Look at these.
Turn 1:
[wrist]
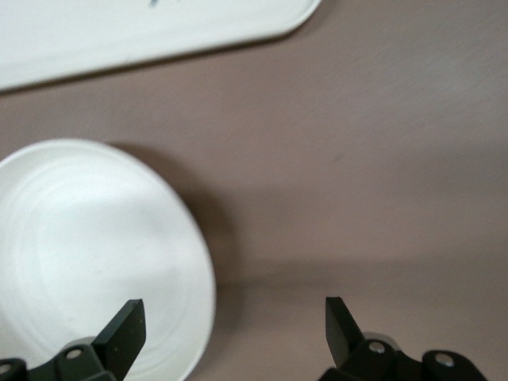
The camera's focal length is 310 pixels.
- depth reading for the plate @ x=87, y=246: 0.228 m
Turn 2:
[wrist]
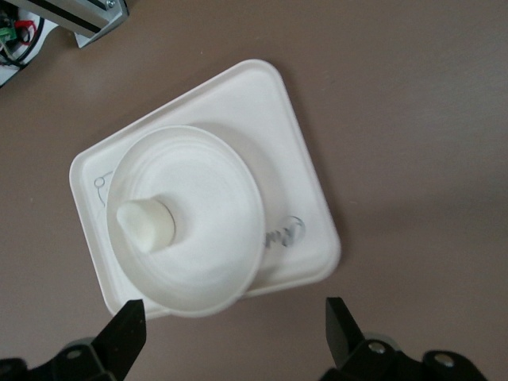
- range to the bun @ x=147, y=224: 0.296 m
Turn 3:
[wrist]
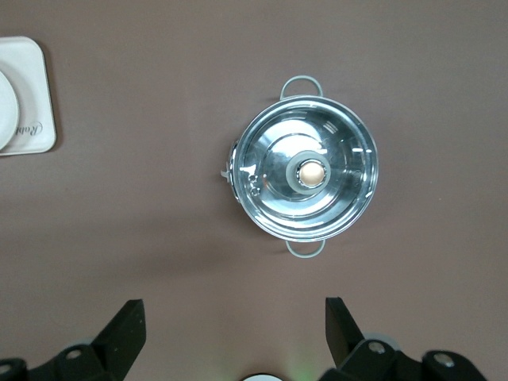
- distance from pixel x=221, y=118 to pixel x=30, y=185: 0.419 m
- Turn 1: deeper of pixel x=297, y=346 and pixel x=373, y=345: pixel x=297, y=346
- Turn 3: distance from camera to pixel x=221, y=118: 0.623 m
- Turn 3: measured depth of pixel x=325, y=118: 0.550 m
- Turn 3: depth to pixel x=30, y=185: 0.631 m
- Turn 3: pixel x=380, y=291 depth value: 0.681 m
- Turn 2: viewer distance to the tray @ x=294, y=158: 0.287 m
